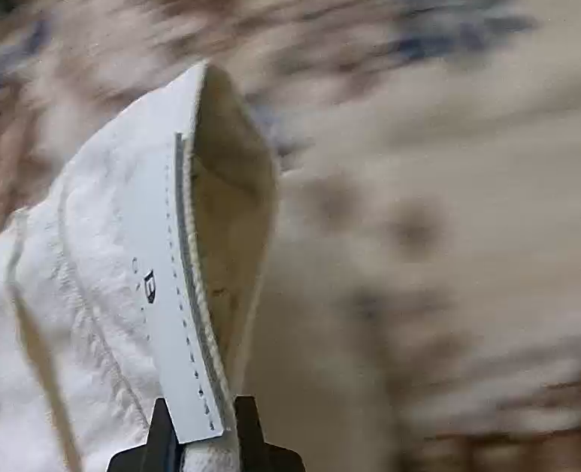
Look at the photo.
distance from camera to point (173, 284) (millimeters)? 90
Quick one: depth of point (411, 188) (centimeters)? 26.3
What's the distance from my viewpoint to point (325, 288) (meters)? 0.269
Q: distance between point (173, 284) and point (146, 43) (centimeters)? 31.7
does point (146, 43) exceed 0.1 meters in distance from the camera Yes.
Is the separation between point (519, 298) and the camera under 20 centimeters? No.
